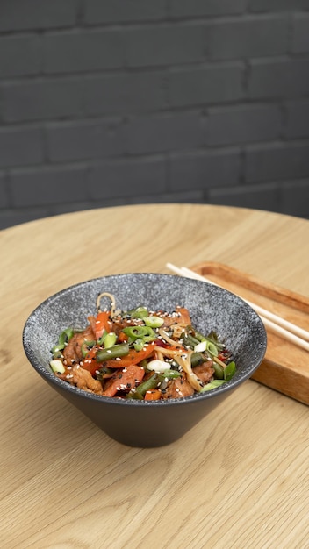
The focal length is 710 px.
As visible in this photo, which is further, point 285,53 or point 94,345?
point 285,53

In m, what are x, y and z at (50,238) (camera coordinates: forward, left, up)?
(1.58, 0.23, 0.08)

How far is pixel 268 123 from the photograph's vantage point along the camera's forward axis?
8.77 feet

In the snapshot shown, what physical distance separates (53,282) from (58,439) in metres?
0.46

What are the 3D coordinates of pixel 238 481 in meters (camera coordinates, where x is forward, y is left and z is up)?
(0.91, -0.11, -0.26)

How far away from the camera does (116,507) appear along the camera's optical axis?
87 centimetres

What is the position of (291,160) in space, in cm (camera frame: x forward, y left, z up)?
(276, -53, 44)

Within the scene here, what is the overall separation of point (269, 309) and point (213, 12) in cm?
151

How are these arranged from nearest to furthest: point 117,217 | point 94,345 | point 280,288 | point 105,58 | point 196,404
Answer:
point 196,404
point 94,345
point 280,288
point 117,217
point 105,58

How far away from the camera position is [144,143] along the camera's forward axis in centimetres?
257

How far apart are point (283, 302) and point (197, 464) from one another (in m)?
0.45

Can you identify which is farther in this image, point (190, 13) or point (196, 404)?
point (190, 13)

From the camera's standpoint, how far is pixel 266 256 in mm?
1491

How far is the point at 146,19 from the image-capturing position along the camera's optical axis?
2.39 meters

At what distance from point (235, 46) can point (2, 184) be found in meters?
0.95

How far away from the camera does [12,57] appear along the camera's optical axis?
2.31 meters

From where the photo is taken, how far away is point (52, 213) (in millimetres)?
2602

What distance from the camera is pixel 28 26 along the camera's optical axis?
2.29 m

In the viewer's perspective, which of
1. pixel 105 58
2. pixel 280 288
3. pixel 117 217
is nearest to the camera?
pixel 280 288

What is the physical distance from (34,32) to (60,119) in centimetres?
30

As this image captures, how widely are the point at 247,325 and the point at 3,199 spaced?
1.67 meters

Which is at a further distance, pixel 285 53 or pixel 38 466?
pixel 285 53

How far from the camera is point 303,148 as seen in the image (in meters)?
2.75
